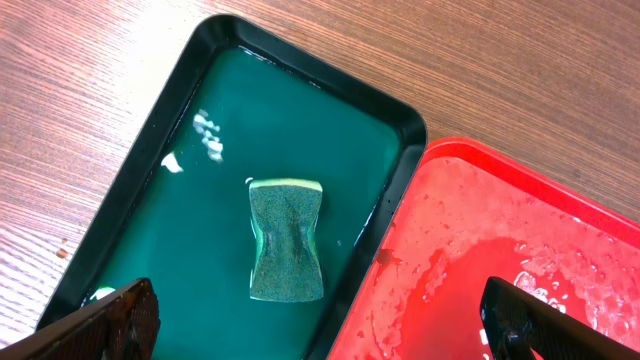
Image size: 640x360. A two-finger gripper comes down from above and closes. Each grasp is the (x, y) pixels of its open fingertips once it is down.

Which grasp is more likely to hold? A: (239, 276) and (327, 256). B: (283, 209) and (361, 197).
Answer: A

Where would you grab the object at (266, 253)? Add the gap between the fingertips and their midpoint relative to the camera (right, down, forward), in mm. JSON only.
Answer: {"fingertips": [[240, 238], [328, 236]], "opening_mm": 69, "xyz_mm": [-29, 45, 258]}

